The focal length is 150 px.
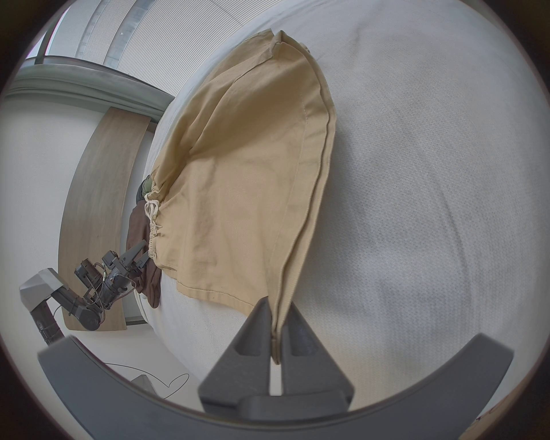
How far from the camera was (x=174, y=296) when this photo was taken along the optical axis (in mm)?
244

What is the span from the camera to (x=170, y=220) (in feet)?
0.880

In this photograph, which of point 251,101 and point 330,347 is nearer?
point 330,347

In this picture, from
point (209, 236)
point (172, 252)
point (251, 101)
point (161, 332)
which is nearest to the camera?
point (251, 101)

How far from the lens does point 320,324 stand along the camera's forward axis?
91mm

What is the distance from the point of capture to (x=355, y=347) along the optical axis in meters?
0.074

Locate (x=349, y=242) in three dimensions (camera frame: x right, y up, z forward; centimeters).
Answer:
(4.9, -1.4, 9.0)

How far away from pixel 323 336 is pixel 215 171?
205 millimetres

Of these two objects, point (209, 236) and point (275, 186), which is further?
point (209, 236)

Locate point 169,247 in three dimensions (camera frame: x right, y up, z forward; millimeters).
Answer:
(-203, -52, 247)

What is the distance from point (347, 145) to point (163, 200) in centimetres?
39.8

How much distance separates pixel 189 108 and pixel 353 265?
26.5cm

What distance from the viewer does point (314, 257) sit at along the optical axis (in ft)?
0.342

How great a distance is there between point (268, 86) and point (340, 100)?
0.203 feet

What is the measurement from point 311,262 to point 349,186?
60 millimetres

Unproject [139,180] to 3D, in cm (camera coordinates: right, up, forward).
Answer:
(-93.0, 27.8, 78.4)

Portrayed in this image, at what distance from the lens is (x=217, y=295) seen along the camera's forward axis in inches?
5.74

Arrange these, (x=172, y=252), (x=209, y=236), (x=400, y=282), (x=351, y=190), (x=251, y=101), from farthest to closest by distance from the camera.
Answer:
(x=172, y=252) → (x=209, y=236) → (x=251, y=101) → (x=351, y=190) → (x=400, y=282)

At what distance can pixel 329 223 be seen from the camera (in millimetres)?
100

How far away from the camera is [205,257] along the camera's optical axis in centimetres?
15.9

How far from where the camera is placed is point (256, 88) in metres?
0.103

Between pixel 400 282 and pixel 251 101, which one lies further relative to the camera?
pixel 251 101

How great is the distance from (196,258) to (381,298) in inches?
7.17
